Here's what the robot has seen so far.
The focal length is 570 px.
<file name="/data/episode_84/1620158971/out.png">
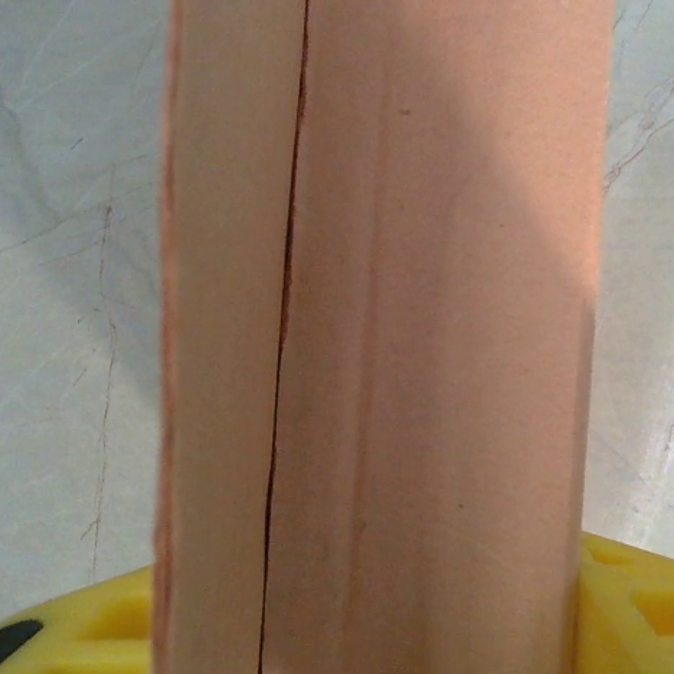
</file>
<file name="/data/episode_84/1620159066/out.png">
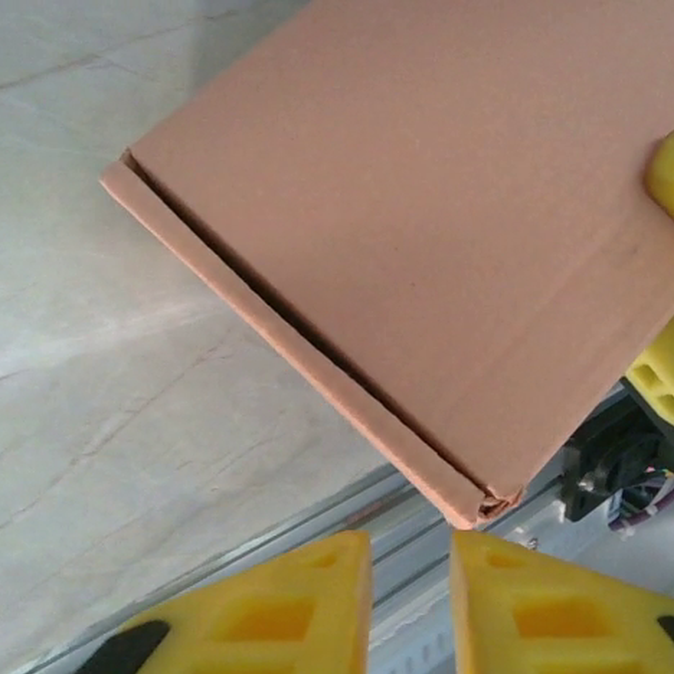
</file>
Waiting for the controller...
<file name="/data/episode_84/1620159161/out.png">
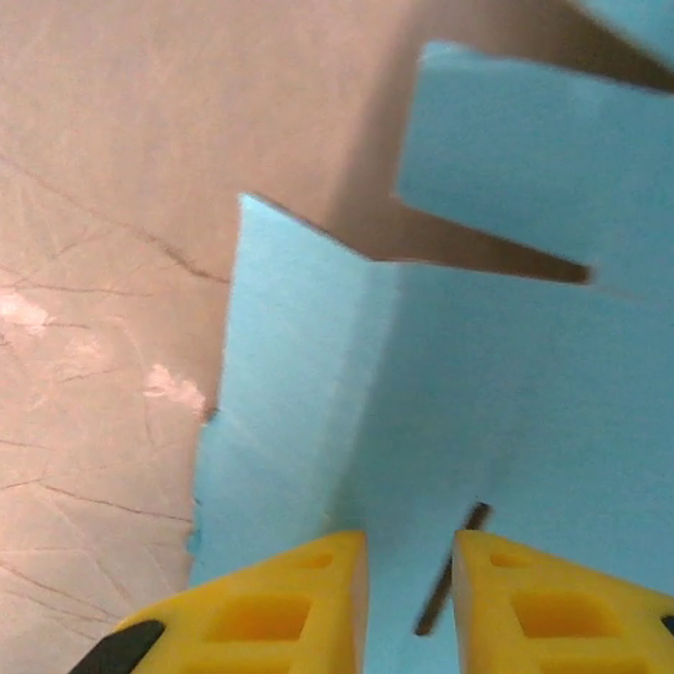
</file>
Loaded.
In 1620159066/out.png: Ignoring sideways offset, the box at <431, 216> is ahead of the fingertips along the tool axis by 0.04 m.
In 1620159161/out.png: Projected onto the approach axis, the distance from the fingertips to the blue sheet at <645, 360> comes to 0.04 m.
